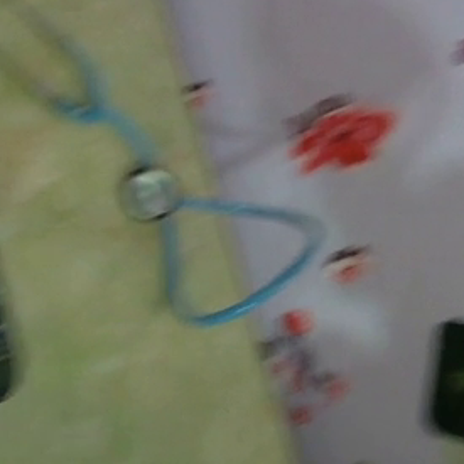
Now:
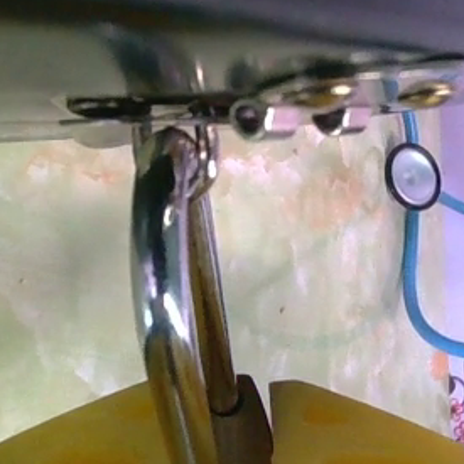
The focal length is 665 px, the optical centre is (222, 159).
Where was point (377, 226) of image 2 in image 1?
[121, 245]
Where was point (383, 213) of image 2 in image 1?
[128, 232]
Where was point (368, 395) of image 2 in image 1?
[139, 381]
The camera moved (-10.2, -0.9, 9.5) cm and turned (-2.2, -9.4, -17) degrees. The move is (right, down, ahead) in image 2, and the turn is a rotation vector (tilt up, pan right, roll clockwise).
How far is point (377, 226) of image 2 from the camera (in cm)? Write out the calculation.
Match in image 1: (121, 245)
Lens distortion: small
With the camera's turn undone = (121, 245) rotated by (2.2, 9.4, 17) degrees = (213, 202)
Parallax in x = 213 - 377 = -164 px
Pixels from centre = 213 - 222 = -9 px
Depth = (focal length * move right - pixels from centre * move ahead) / parallax = (665 * (-10.2) - (-9) * 9.5) / (-164) = (-6783 - (-85.5)) / (-164) = -6697.5 / (-164) = 40.8 cm
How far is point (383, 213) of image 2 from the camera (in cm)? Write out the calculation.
Match in image 1: (128, 232)
Lens distortion: small
With the camera's turn undone = (128, 232) rotated by (2.2, 9.4, 17) degrees = (223, 192)
Parallax in x = 223 - 383 = -160 px
Pixels from centre = 223 - 222 = 1 px
Depth = (focal length * move right - pixels from centre * move ahead) / parallax = (665 * (-10.2) - 1 * 9.5) / (-160) = (-6783 - 9.5) / (-160) = -6792.5 / (-160) = 42.5 cm
